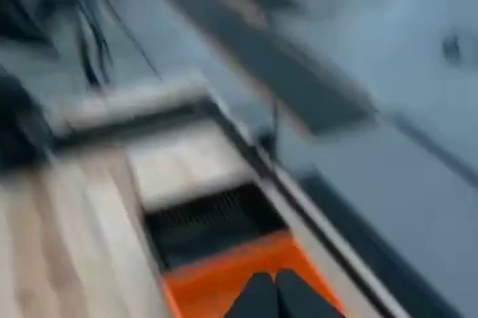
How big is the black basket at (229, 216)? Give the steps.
Physical span ~ 15.7 cm
Edges: (150, 243), (270, 203)
Apparent span = sqrt((270 - 150)**2 + (243 - 203)**2) = 126 px
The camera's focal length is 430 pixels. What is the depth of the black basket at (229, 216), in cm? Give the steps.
Depth = focal length * physical span / apparent span = 430 * 15.7 / 126 = 53.6 cm
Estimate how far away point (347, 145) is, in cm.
211.6
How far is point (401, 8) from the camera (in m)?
3.22
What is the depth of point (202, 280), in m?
0.45
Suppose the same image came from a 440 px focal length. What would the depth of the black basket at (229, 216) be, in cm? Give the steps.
Depth = focal length * physical span / apparent span = 440 * 15.7 / 126 = 54.8 cm
